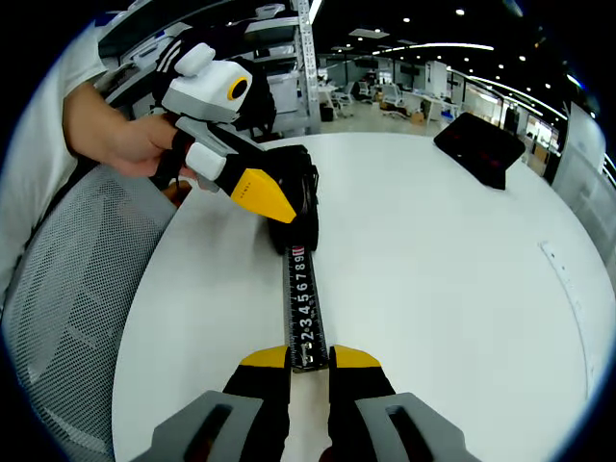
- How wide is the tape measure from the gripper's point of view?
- 0.9 in, roughly.
